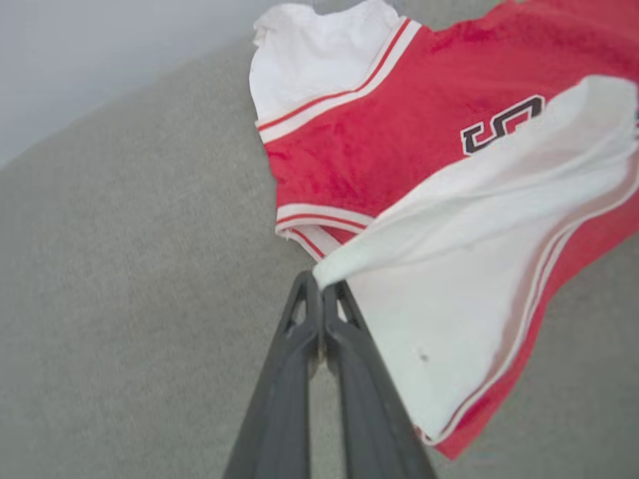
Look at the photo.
Query: the depth at pixel (x=556, y=428)?
[1] 0.209 meters [2] 0.063 meters [3] 0.140 meters [4] 0.094 meters
Result: [1]
Query: Please tell me the depth of pixel (x=48, y=232) as seen from the camera.
[1] 0.314 meters [2] 0.569 meters [3] 1.864 meters [4] 1.029 meters
Result: [1]
Query: checking depth order, pixel (x=70, y=173) or pixel (x=163, y=320) nearer the camera?
[1] pixel (x=163, y=320) [2] pixel (x=70, y=173)
Result: [1]
Query: How much farther than pixel (x=520, y=414) is pixel (x=90, y=454) from the camera?
[1] 0.035 meters [2] 0.057 meters [3] 0.094 meters
Result: [1]
Query: What's the camera's distance to pixel (x=416, y=78)?
[1] 0.443 meters [2] 0.263 meters [3] 0.156 meters [4] 0.746 meters
Result: [2]
Query: I'd like to know the distance between pixel (x=416, y=78) and pixel (x=70, y=173).
[1] 0.202 meters [2] 0.347 meters [3] 0.595 meters
Result: [2]
